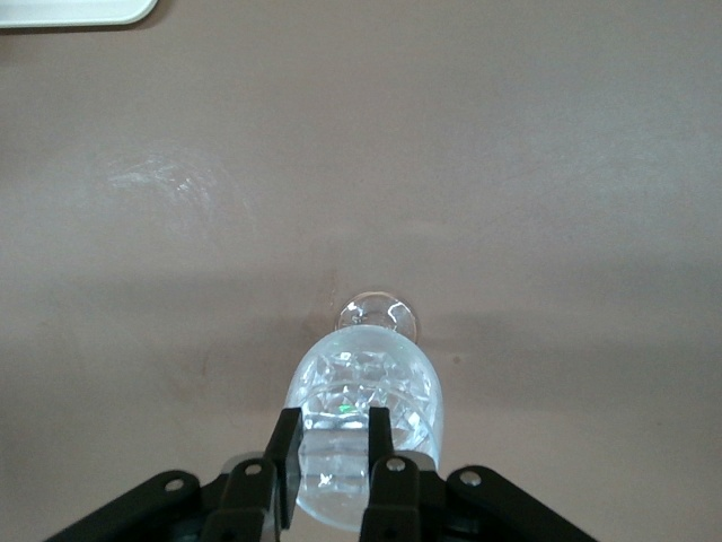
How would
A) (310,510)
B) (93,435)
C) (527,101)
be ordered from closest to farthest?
(310,510), (527,101), (93,435)

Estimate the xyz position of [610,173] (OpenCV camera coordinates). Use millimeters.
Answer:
(192, -77, 336)

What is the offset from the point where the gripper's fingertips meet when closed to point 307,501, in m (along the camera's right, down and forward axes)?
(-0.012, 0.034, 0.014)

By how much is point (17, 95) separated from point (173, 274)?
0.199 m

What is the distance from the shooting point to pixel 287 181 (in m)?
0.356

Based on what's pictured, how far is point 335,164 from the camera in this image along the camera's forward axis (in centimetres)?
35.2

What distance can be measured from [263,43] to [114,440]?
369 millimetres

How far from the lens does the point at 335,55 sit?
343 millimetres

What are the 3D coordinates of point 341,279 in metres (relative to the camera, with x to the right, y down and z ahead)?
(-0.018, 0.005, 0.361)

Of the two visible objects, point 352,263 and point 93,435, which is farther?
point 93,435

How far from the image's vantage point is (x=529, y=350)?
0.356 m

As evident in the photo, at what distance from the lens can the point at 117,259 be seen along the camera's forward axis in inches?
14.72

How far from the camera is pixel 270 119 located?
1.154 feet

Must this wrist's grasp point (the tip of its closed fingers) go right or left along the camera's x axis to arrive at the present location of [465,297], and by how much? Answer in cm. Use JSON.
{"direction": "right", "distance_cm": 9.4}

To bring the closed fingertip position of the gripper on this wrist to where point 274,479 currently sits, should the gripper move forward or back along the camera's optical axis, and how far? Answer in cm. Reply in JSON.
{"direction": "back", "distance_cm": 5.1}

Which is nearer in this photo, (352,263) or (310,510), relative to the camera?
(310,510)

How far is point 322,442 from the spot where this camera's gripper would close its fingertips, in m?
0.010

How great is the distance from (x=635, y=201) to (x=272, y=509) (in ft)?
1.143

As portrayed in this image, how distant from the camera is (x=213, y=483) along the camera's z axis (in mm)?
118

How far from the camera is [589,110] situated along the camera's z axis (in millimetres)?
332

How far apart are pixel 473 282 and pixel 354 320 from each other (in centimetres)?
10.1

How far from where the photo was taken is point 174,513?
0.102 m

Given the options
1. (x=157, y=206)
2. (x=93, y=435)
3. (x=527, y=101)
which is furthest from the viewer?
(x=93, y=435)

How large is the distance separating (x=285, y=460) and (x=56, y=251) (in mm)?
359

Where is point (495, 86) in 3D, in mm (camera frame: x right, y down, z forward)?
(102, -144, 336)

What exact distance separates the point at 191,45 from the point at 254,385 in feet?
0.937

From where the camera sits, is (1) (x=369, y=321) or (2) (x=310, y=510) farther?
(1) (x=369, y=321)
